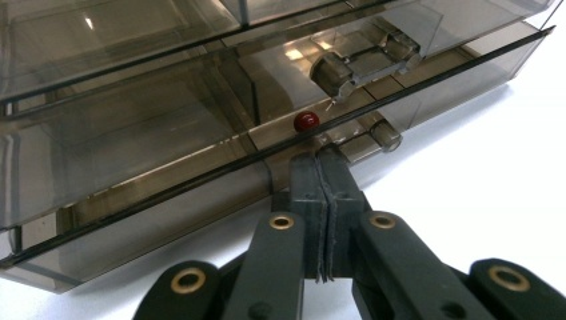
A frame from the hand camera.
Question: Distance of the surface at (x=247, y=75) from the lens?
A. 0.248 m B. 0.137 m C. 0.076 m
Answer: C. 0.076 m

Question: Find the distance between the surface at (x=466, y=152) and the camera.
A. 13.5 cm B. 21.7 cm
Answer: A. 13.5 cm

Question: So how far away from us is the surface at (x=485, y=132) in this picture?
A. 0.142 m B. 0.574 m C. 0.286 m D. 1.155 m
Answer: A. 0.142 m

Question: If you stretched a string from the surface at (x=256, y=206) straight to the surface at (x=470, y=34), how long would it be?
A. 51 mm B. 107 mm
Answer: B. 107 mm

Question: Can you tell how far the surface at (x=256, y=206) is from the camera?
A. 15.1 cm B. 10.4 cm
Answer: B. 10.4 cm

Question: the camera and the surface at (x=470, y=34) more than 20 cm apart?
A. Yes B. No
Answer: B. No

